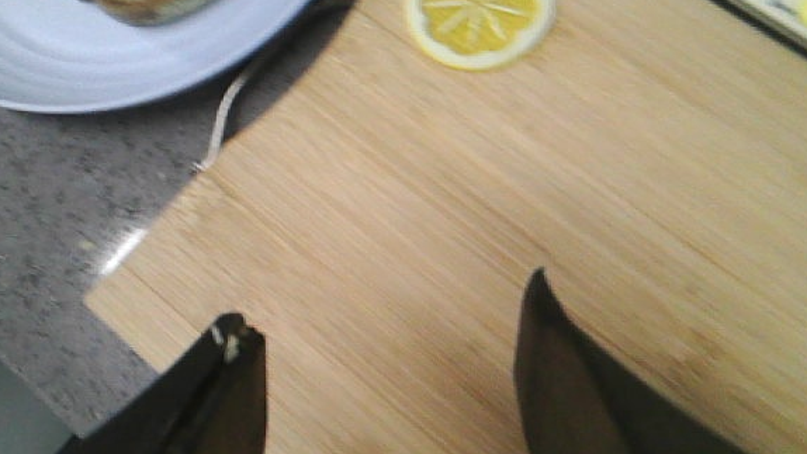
1. How far must I translate sideways so my jaws align with the plate located at x=13, y=44?
left: 16.4 cm
2. left or right of the gripper, the cutting board located at x=640, y=160?
right
3. how far is the cutting board located at x=640, y=160 in front of gripper along the direction its pointing
14.7 cm
4. How far past the fingertips, in the pointing direction, is the plate located at x=13, y=44?
21.0 cm
